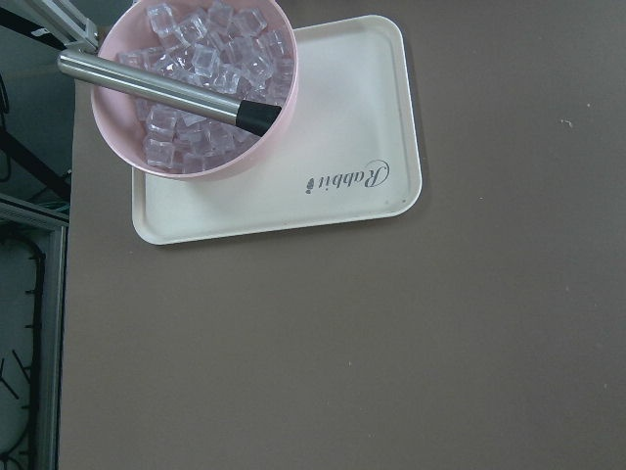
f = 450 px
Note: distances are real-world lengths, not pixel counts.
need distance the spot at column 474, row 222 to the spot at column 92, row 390 Around 0.422 metres.
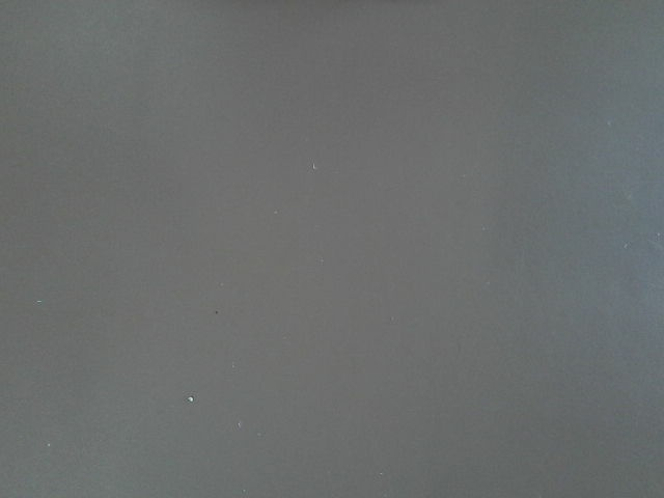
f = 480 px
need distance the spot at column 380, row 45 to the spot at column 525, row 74 Around 0.105 metres.
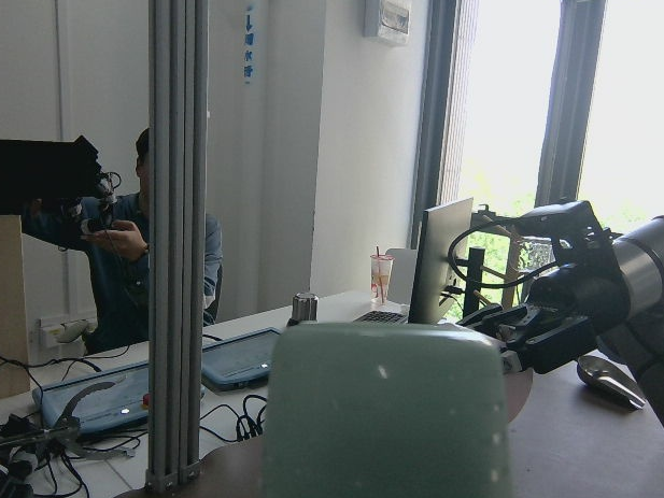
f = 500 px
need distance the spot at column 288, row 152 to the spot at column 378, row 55 Around 0.781 metres.
